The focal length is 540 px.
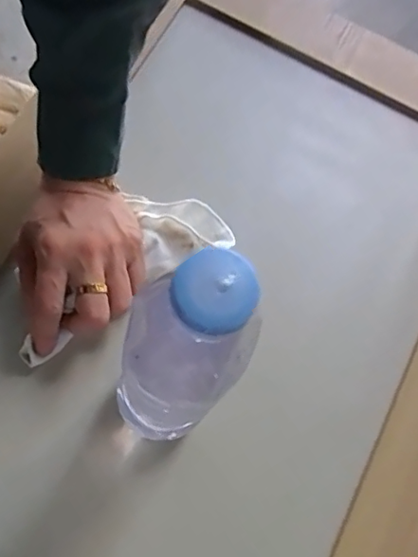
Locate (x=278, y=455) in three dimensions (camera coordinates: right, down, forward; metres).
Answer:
(0.052, 0.135, 0.396)

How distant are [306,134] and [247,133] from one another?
0.165ft

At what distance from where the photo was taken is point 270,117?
0.504 meters

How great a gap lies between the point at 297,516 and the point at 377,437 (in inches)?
3.28

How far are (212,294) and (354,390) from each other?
268 mm

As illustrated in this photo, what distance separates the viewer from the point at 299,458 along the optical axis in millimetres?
394

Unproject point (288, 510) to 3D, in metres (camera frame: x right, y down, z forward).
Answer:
(0.057, 0.169, 0.374)

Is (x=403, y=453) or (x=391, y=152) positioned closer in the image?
(x=403, y=453)

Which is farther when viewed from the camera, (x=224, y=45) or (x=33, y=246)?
(x=224, y=45)

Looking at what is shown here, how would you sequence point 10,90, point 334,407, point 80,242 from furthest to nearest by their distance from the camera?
point 10,90, point 334,407, point 80,242

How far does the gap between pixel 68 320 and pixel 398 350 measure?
0.251 meters

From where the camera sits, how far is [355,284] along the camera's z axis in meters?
0.456

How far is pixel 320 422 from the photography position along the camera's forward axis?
1.334ft

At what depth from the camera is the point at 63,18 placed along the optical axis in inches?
12.54

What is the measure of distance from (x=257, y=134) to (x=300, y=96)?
5.1cm

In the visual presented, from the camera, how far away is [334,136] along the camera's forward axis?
49.7 cm

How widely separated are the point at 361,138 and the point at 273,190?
0.280 feet

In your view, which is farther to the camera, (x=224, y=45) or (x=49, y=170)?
(x=224, y=45)

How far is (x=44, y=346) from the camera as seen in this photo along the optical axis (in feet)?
1.195

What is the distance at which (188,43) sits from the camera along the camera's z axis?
0.520m

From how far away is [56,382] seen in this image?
1.221 feet

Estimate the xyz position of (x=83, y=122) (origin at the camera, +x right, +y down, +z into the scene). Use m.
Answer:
(-0.081, -0.096, 0.355)

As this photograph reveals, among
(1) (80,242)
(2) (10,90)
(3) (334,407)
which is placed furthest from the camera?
(2) (10,90)
